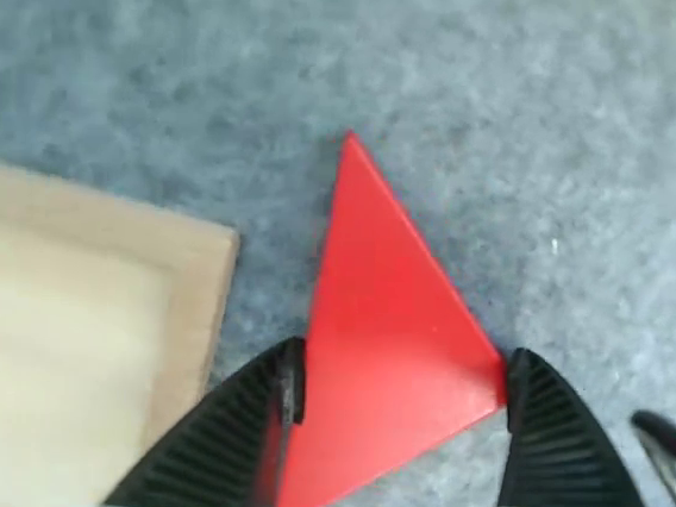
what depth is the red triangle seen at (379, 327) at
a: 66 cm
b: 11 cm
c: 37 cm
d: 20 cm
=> b
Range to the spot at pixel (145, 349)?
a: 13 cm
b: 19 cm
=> a
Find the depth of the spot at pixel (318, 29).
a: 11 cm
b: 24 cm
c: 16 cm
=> a
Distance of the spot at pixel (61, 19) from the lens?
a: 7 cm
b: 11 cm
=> b
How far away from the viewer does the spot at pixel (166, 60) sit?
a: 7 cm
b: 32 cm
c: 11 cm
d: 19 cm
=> c
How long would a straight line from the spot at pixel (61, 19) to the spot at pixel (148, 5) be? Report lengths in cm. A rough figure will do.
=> 2 cm
